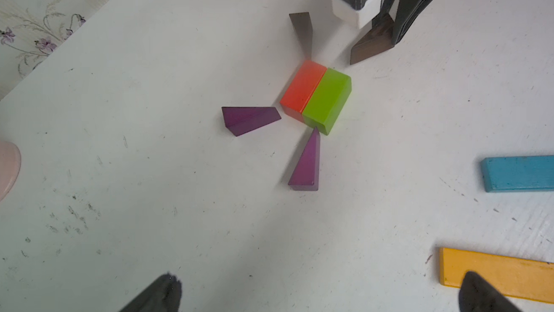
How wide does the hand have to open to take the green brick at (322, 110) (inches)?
1.4 in or so.
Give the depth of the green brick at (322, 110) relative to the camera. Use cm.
The camera is 30.1 cm from the green brick at (322, 110).
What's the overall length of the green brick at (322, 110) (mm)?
63 mm.
